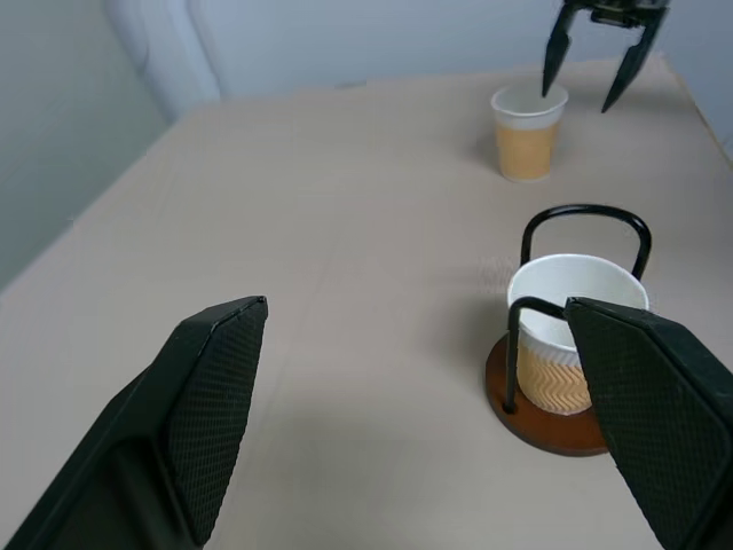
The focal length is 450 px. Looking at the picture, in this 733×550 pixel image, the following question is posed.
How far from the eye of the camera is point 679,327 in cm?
7.4

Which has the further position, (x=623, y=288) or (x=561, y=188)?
(x=561, y=188)

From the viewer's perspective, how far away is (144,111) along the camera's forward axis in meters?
0.86

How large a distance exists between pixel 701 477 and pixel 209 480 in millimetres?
72

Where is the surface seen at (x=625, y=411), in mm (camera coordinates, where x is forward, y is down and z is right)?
(80, 24, 46)

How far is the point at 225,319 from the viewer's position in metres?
0.08

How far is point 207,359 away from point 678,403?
7.1cm

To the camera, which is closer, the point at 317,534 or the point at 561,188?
the point at 317,534

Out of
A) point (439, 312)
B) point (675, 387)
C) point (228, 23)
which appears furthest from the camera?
point (228, 23)

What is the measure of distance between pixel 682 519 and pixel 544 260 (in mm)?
222

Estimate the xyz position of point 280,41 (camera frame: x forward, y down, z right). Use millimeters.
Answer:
(838, -442, -163)

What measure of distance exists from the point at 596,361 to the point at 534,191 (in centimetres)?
39.4

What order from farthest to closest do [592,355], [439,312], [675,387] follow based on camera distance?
[439,312] > [592,355] > [675,387]

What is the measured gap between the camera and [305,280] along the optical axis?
17.14 inches

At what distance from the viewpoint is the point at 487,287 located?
0.39m

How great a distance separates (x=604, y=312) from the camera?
0.09 meters

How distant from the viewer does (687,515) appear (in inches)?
2.51

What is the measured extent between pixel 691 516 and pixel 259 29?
947 millimetres

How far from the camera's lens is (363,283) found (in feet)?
1.38

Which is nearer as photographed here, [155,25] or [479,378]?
[479,378]

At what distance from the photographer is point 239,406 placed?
3.33 inches

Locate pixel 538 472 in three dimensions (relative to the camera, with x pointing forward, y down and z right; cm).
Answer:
(27.3, 11.9, 10.5)

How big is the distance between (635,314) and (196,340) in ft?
0.25
